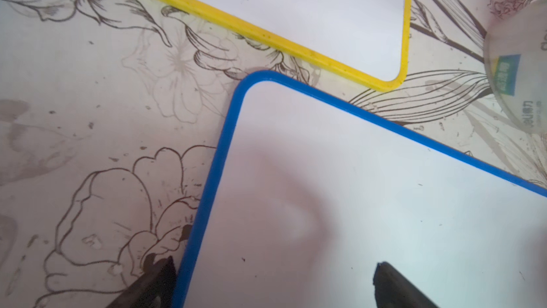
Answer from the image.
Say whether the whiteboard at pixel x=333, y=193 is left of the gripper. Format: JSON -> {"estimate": false}
